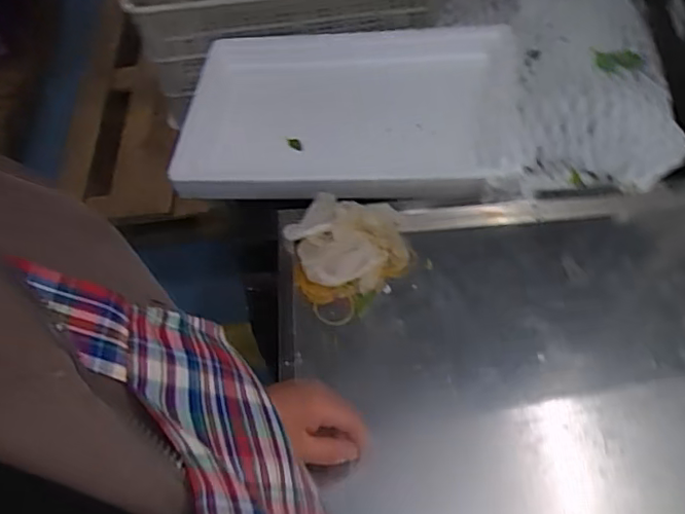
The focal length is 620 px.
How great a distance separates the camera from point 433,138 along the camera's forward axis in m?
0.844

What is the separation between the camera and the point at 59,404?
8.41 inches

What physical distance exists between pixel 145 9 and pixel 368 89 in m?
0.467

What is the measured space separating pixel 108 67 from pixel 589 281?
5.601 feet

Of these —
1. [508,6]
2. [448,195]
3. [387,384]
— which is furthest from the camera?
[508,6]

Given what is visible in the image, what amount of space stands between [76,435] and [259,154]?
2.146 ft

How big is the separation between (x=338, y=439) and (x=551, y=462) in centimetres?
20.3

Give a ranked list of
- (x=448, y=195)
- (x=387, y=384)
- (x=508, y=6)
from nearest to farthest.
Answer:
(x=387, y=384), (x=448, y=195), (x=508, y=6)

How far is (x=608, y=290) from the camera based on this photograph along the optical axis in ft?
2.216

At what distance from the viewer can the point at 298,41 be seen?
3.168 feet

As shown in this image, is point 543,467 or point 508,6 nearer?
point 543,467

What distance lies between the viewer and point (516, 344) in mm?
652

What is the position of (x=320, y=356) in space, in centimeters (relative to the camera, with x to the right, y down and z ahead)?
(-2.3, 10.5, 65.3)

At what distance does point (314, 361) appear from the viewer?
25.60 inches

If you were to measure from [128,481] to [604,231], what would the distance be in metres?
0.658

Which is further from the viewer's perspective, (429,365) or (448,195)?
(448,195)

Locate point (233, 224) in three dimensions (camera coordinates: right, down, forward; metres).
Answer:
(-0.279, -0.083, 1.593)

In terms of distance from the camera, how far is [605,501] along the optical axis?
566 millimetres

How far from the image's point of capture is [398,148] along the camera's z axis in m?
0.852

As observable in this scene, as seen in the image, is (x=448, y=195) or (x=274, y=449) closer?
(x=274, y=449)

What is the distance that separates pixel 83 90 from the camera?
197.1 cm

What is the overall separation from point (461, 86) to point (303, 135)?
0.758ft

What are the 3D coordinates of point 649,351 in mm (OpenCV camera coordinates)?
(318, 97, 641)
